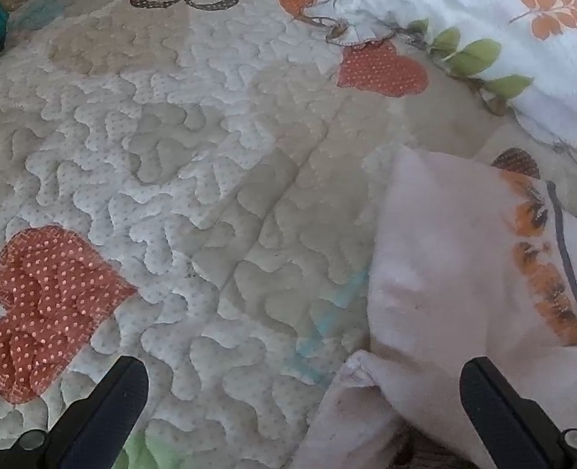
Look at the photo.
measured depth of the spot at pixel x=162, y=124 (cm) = 22.3
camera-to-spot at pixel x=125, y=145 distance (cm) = 21.0
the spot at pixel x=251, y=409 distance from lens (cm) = 16.3
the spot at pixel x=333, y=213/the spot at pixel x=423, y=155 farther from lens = spot at pixel x=423, y=155
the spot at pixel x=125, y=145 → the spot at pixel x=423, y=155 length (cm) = 21.2
